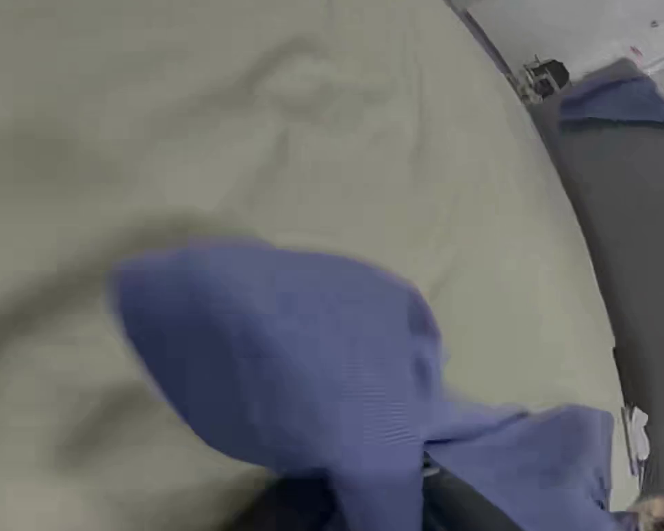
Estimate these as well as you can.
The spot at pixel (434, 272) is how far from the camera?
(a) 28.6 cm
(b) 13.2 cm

a

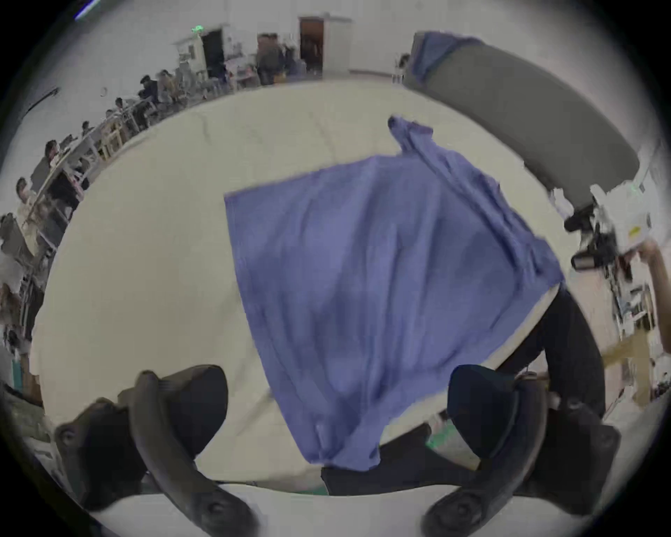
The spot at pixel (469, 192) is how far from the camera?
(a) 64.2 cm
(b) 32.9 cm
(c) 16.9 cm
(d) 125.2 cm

b

